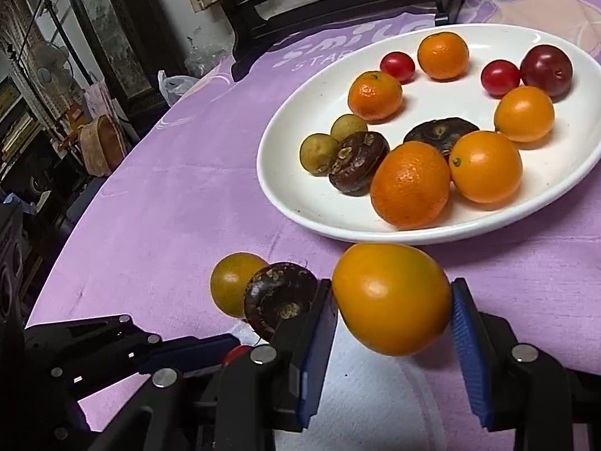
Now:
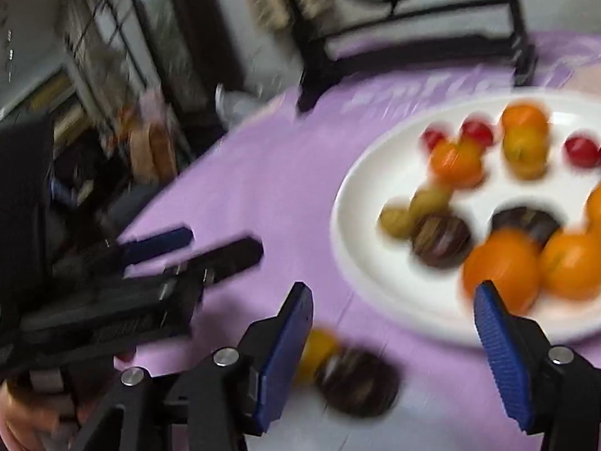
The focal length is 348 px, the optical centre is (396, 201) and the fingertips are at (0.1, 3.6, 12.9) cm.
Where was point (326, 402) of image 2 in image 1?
[254, 327]
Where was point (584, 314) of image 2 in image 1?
[498, 211]
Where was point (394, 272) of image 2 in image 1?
[317, 197]
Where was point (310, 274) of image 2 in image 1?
[243, 215]
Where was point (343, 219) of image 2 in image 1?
[266, 157]
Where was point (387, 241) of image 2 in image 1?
[308, 171]
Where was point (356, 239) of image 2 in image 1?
[279, 176]
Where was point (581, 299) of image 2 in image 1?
[495, 199]
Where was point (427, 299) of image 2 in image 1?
[347, 216]
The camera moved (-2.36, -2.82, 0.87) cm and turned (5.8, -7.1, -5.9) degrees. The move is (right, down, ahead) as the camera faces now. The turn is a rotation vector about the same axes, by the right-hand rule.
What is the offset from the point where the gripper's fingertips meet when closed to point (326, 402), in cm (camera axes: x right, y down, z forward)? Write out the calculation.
Match in image 1: (254, 327)
Lens distortion: too large to triangulate
Depth by eye ≈ 14.9 cm
Right of the camera ≈ -3.5 cm
Down from the camera ≈ 10.0 cm
Offset = (right, down, depth) − fingertips = (-3.5, 10.0, 14.9) − (0.1, 3.6, 12.9) = (-3.6, 6.4, 2.0) cm
Would closing now pinch that exact spot? no
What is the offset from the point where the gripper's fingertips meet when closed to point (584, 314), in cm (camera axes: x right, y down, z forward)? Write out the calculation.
Match in image 1: (498, 211)
Lens distortion: too large to triangulate
Depth by eye ≈ 15.3 cm
Right of the camera ≈ 9.7 cm
Down from the camera ≈ 5.8 cm
Offset = (right, down, depth) − fingertips = (9.7, 5.8, 15.3) − (0.1, 3.6, 12.9) = (9.6, 2.2, 2.4) cm
Would closing now pinch that exact spot? no
